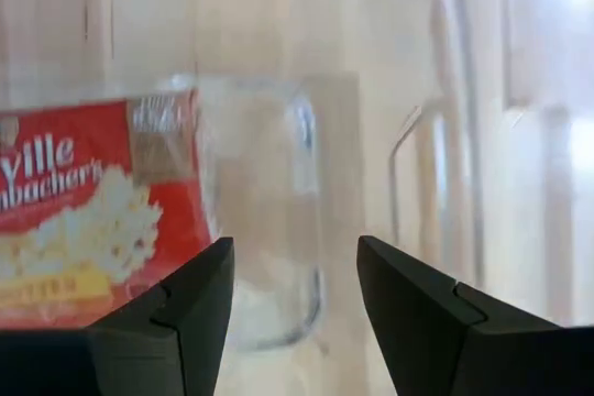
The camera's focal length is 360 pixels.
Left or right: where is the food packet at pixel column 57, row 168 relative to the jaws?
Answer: left
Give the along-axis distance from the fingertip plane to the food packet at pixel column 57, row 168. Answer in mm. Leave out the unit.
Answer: 59
